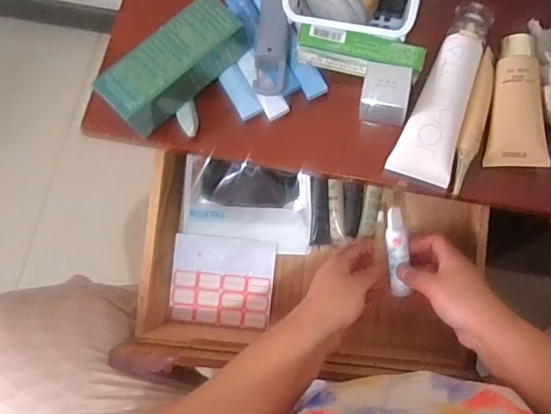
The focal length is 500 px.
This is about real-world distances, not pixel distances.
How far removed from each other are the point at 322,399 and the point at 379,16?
1.237 feet

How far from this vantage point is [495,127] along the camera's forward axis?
447mm

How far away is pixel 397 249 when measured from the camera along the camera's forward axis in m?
0.52

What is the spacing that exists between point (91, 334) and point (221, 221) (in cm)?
17.8

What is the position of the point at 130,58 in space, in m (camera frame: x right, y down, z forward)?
(-0.125, -0.132, 0.473)

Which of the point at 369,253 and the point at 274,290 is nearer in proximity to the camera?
the point at 369,253

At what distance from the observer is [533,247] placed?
2.466ft

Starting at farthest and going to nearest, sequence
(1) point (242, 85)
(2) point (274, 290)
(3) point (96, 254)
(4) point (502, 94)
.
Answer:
1. (3) point (96, 254)
2. (2) point (274, 290)
3. (1) point (242, 85)
4. (4) point (502, 94)

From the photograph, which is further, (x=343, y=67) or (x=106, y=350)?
(x=106, y=350)

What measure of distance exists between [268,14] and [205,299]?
1.086ft

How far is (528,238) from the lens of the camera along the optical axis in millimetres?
756

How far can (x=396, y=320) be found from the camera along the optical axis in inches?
22.65

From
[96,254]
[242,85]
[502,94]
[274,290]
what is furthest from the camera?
[96,254]

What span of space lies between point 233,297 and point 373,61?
319 millimetres

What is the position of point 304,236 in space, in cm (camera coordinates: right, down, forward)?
(3.6, 3.5, 59.4)

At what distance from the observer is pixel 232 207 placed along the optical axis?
0.60 m

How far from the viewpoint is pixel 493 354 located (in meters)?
0.41

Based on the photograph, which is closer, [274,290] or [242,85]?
[242,85]

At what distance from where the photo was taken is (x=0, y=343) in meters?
0.53

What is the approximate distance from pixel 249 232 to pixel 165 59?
223 millimetres

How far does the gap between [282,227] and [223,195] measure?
3.10 inches

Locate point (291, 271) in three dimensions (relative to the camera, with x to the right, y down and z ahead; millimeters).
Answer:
(21, 77, 600)

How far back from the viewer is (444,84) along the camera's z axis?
451 mm
